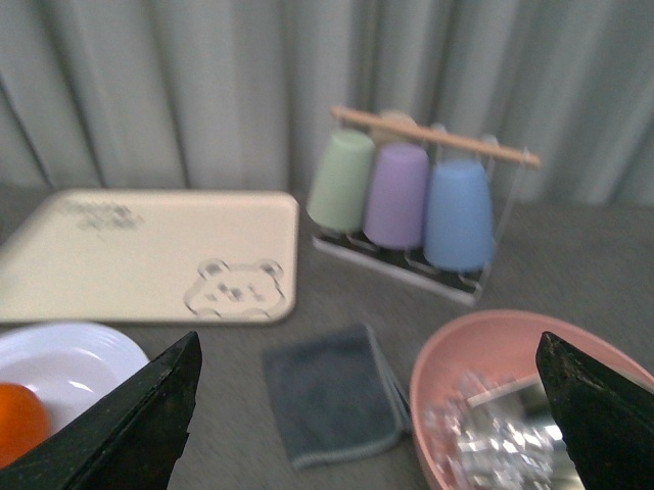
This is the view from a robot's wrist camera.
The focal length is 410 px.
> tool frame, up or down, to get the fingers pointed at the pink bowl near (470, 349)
For pointing at the pink bowl near (470, 349), the required vertical shift in the gripper's frame is down.
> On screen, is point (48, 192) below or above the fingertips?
In the photo, point (48, 192) is above the fingertips.
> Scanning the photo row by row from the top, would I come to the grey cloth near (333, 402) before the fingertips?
No.
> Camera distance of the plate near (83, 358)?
Close to 15.6 in.
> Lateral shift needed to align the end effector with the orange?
That's 9.7 in to the left.
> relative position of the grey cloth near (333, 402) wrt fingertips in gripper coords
The move is 0.1 in to the left, 9.7 in down and 7.2 in forward.
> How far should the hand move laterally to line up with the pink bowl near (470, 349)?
4.7 in to the right, roughly.
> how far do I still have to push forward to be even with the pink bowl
7.7 in forward.
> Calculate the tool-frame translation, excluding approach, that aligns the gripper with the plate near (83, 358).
The in-plane displacement from the gripper axis to the plate near (83, 358) amounts to 9.8 in to the left and 8.7 in down.
